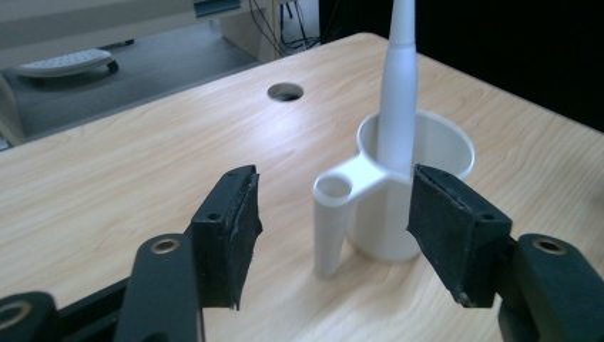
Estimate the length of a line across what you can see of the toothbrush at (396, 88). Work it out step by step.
True size ≈ 2.0 cm
Opposite edges: (382, 87), (416, 90)
Size in pixels = √((416 - 382)² + (90 - 87)²) = 34 px
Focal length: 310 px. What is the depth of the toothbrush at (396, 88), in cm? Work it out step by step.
Depth = focal length · true size / size in pixels = 310 · 2.0 / 34 = 18.2 cm
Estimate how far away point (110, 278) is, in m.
0.234
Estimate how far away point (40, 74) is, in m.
1.468
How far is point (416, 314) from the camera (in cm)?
21.9
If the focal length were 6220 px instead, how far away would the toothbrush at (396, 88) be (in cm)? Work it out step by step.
Depth = focal length · true size / size in pixels = 6220 · 2.0 / 34 = 365.9 cm
